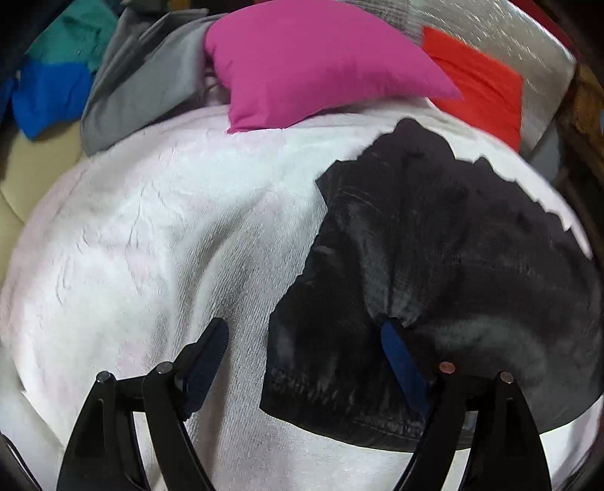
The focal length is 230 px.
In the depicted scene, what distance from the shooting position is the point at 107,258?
0.165 metres

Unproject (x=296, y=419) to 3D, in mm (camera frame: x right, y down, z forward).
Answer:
(-3, 72, 86)

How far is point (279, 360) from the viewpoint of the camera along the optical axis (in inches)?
3.63

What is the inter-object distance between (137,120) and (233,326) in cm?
39.8

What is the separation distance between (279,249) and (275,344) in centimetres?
9.7

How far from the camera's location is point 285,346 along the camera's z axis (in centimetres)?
9.3

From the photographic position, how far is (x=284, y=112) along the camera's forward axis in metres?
0.259

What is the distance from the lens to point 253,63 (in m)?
0.234

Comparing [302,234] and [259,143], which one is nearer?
[302,234]

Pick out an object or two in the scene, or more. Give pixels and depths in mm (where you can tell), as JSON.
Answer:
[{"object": "red cushion", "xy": [479, 83]}, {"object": "pink pillow", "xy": [313, 64], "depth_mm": 228}, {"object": "silver foil mat", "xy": [490, 27]}, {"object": "black denim garment", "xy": [433, 246], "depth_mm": 132}]

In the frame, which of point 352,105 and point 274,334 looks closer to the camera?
point 274,334

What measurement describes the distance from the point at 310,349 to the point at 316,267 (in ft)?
0.136

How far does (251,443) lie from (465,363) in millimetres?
134

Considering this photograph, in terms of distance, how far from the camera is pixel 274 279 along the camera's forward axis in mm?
170

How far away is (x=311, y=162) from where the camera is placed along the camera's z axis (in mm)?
239

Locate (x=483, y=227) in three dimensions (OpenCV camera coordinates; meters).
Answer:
(0.140, -0.024, 0.139)

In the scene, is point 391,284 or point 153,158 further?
point 153,158

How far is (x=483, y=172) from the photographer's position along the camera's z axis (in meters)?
0.230
